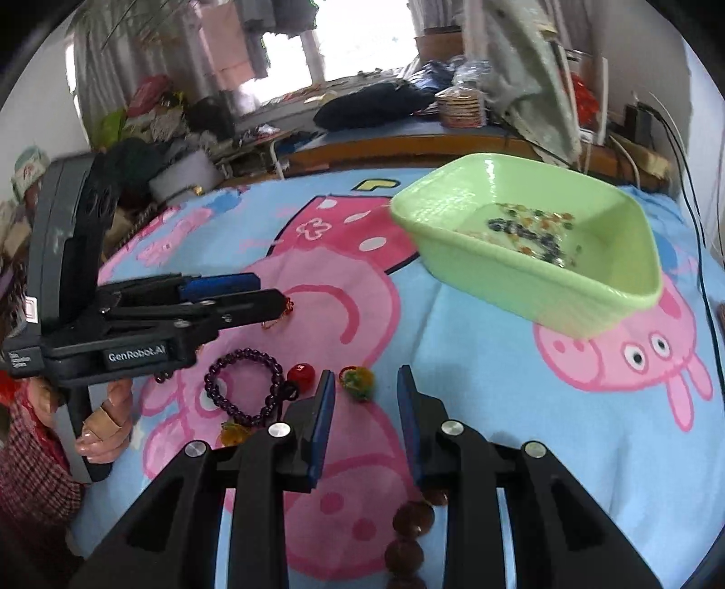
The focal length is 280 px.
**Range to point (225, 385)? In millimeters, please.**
159 millimeters.

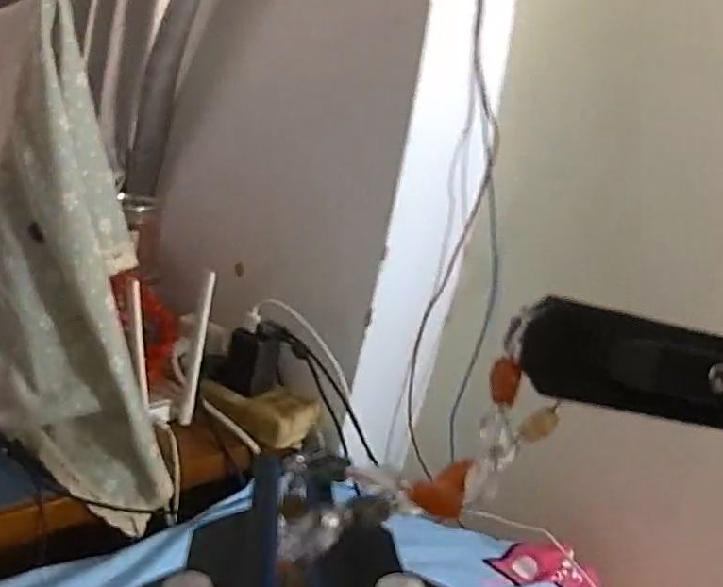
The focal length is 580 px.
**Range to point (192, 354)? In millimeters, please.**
535 millimeters.

